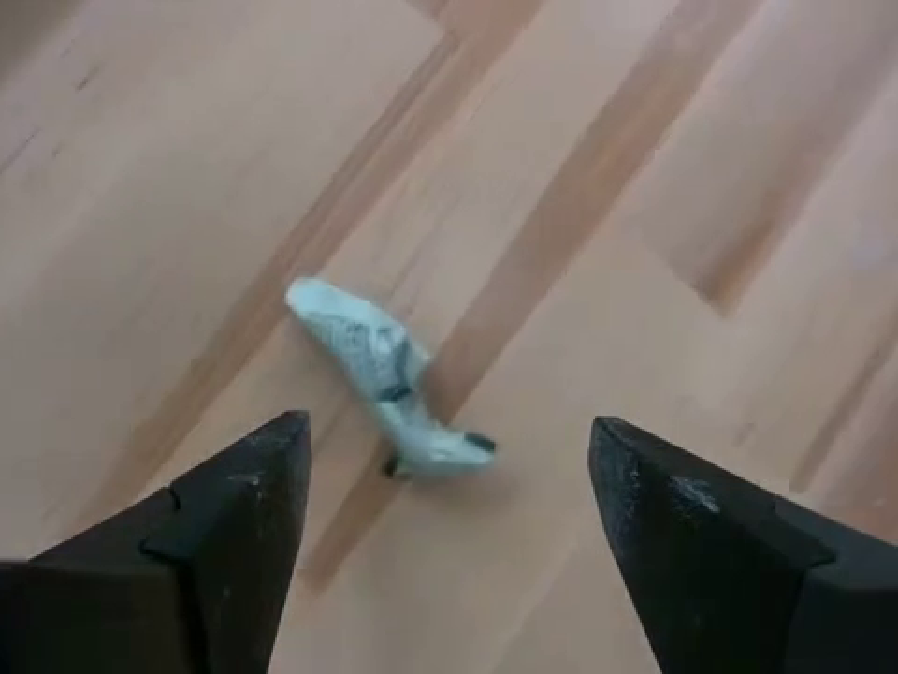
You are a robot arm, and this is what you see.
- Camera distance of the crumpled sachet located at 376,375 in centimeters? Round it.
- It's roughly 13 cm from the lens.
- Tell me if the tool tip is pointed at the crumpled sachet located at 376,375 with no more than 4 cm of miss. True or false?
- True
